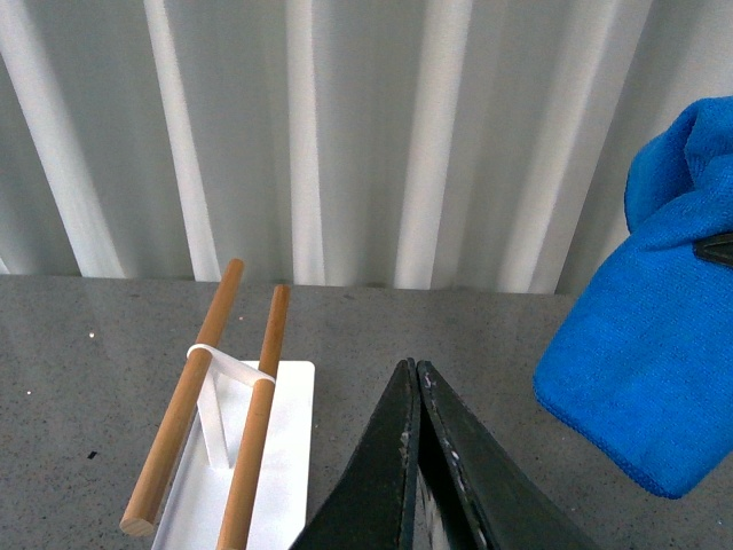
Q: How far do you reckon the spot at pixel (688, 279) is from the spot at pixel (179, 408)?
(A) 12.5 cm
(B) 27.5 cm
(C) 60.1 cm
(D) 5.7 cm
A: (B)
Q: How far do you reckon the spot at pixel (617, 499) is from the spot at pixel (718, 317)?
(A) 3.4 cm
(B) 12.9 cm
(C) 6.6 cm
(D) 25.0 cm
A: (D)
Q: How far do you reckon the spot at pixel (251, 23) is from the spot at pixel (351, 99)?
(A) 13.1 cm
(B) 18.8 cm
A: (A)
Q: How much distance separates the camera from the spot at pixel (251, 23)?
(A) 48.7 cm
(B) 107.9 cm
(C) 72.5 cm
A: (A)
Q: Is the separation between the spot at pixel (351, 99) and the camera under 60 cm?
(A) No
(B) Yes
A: (B)
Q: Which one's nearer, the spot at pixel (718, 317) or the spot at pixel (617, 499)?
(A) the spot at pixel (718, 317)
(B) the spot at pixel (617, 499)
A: (A)
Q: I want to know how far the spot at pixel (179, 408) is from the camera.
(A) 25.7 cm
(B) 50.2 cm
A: (A)
